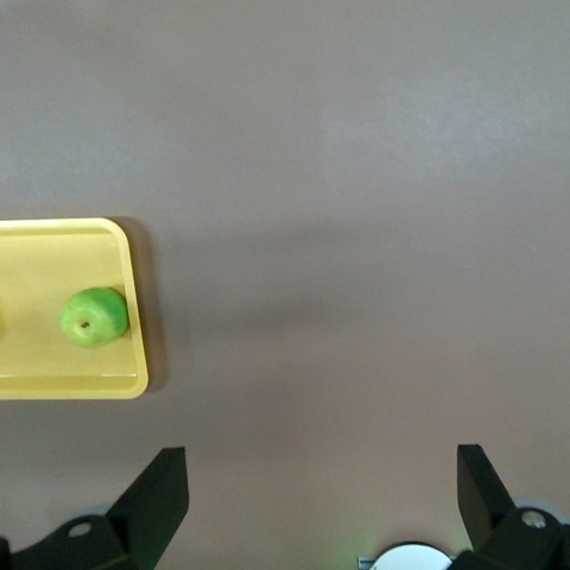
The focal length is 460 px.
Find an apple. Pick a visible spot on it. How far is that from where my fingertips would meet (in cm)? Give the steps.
Where the fingertips would meet: pixel (322, 454), depth ~ 16.4 cm
Apple: pixel (94, 315), depth ~ 59.8 cm
Ahead = object depth - fingertip depth = 59.8 - 16.4 = 43.4 cm
Right of the fingertips ~ -32.8 cm
Down from the fingertips ~ -2.3 cm
Total distance = sqrt(ahead**2 + right**2 + down**2) = sqrt(43.4**2 + (-32.8)**2 + (-2.3)**2) = 54.4 cm
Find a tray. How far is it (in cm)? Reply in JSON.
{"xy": [54, 382], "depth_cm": 68.6}
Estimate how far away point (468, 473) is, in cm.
13.3
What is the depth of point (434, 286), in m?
0.630
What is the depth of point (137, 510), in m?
0.115
